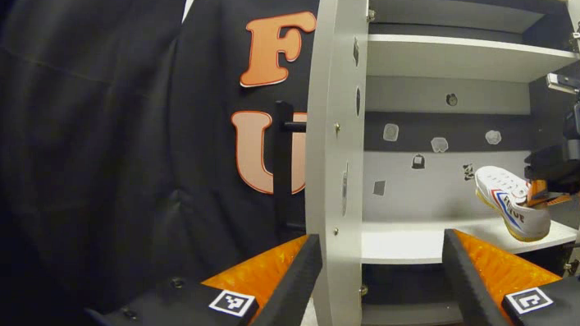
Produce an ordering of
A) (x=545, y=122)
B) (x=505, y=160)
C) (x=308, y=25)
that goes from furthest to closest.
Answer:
1. (x=308, y=25)
2. (x=505, y=160)
3. (x=545, y=122)

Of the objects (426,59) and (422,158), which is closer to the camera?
(426,59)

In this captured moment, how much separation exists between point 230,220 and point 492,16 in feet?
4.045

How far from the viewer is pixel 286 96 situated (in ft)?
3.047

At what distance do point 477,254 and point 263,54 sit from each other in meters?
1.025

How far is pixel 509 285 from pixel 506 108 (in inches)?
30.71

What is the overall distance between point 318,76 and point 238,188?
35.33 inches

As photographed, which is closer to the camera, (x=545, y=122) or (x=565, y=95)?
(x=565, y=95)

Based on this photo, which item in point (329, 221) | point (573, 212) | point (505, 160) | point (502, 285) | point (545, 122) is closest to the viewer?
point (502, 285)

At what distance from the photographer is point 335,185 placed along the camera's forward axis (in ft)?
0.712

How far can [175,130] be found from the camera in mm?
1010

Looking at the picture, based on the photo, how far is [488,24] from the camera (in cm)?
49.9

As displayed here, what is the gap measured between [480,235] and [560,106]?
0.440 meters

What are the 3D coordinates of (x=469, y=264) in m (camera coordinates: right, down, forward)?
(0.078, 0.061, 0.096)

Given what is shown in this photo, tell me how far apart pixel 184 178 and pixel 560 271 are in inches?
50.58

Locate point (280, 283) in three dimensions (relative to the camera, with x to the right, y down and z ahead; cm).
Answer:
(-0.9, 6.4, 11.3)

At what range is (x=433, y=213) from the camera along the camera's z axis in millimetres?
685

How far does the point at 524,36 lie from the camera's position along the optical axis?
471 mm

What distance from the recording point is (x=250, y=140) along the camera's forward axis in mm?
982

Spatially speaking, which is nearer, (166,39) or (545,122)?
(545,122)

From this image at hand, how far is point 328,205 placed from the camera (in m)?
0.198

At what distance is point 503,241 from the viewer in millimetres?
411

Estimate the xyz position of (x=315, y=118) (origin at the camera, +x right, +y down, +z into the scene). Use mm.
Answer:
(18, -36, 185)
